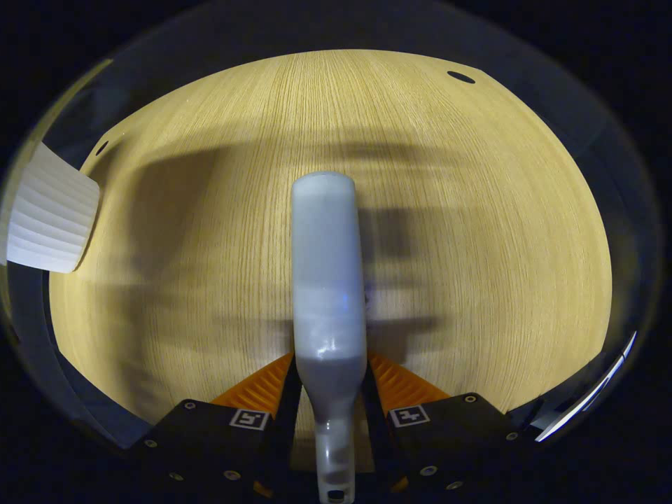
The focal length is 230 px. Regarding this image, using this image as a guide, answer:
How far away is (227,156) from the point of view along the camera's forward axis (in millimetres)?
181

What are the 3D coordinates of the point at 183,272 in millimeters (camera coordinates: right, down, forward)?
(-127, 19, 155)

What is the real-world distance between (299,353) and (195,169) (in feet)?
0.69

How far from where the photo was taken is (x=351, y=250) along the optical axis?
11.7 centimetres

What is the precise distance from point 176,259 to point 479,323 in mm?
253

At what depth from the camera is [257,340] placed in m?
0.14

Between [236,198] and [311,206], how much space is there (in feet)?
0.29

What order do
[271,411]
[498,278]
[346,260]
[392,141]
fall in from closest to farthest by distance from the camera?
[271,411]
[346,260]
[498,278]
[392,141]

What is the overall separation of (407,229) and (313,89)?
8.90 inches

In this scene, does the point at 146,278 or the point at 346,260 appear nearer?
the point at 346,260

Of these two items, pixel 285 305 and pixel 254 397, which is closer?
pixel 254 397

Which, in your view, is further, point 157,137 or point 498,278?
point 157,137

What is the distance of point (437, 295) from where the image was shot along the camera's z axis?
14.3 cm

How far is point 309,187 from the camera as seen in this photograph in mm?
120

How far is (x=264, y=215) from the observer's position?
0.16 metres

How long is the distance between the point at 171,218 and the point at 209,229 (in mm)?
52

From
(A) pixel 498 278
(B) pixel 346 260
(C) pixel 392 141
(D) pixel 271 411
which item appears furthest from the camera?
(C) pixel 392 141

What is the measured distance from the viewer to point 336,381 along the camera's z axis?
0.332 ft

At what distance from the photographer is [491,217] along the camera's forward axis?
154mm

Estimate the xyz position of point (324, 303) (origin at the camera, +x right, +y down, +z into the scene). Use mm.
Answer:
(-6, 29, 108)

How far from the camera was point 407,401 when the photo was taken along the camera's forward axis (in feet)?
0.26

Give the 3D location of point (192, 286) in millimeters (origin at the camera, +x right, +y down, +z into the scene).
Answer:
(-115, 31, 152)

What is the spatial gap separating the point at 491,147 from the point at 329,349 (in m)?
0.26
